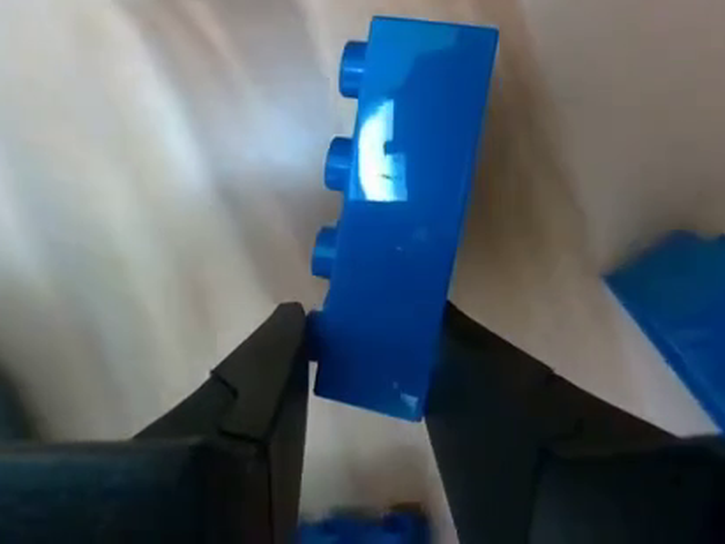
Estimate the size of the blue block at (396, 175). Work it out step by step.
Physical size ≈ 6.2 cm
Opposite edges: (354, 403), (425, 21)
Size in the image = √((425 - 354)² + (403 - 21)²) = 389 px
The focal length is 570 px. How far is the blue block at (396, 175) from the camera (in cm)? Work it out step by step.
Distance = focal length × physical size / size in the image = 570 × 6.2 / 389 = 9.1 cm
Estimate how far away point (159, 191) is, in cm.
14.5
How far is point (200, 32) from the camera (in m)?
0.14
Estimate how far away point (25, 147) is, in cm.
15.0
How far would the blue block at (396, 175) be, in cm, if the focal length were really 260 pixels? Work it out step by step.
Distance = focal length × physical size / size in the image = 260 × 6.2 / 389 = 4.1 cm
